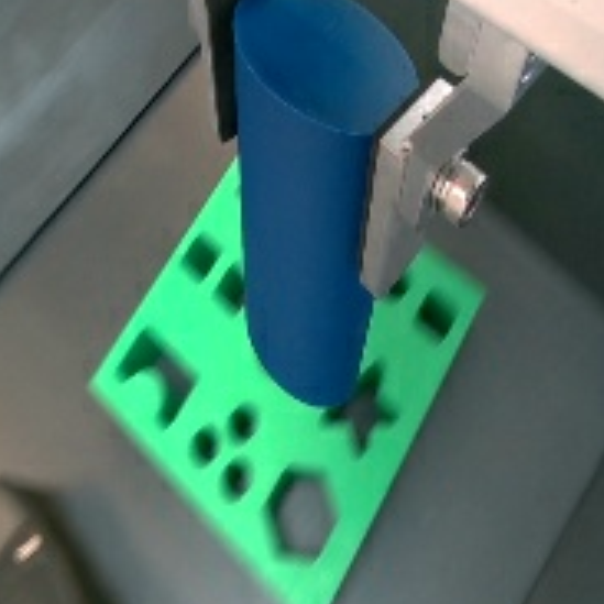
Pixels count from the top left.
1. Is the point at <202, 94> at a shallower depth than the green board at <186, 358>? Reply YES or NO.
NO
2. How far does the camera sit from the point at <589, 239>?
approximately 0.42m
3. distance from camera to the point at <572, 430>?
approximately 0.42m
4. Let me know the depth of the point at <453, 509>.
approximately 0.42m
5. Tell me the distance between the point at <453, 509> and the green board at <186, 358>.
approximately 0.23m
